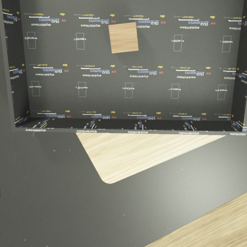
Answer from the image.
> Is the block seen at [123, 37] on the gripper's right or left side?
left
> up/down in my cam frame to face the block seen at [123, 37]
up
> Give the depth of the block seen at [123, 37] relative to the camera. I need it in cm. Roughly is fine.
31 cm
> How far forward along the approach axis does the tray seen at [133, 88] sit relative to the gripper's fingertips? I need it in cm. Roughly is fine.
26 cm
